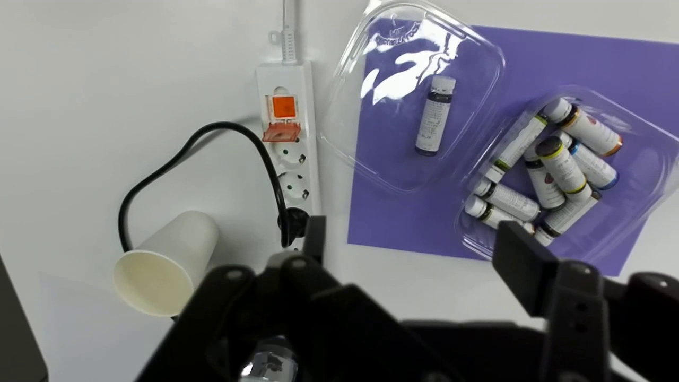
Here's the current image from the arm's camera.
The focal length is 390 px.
In this picture, how far from the camera is point (601,103)? 0.383 m
When you look at this picture and think about how far things are from the camera, which would you say is nearer, point (634,98) or point (130,121)? point (634,98)
Along the viewing direction, how far away is point (615,161)? 0.409 m
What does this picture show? Small labelled vials sit in clear plastic containers on a purple sheet, next to a power strip and a white cup on a white surface, with dark gripper parts in the foreground.
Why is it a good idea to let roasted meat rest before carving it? Resting helps the meat keep more of its juices when it is cut.
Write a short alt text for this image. Robot gripper above a white work surface with assorted items
Which sits further from the lens, point (376,313) or the point at (293,169)? the point at (293,169)
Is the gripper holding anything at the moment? No, nothing can be seen held between its fingers.
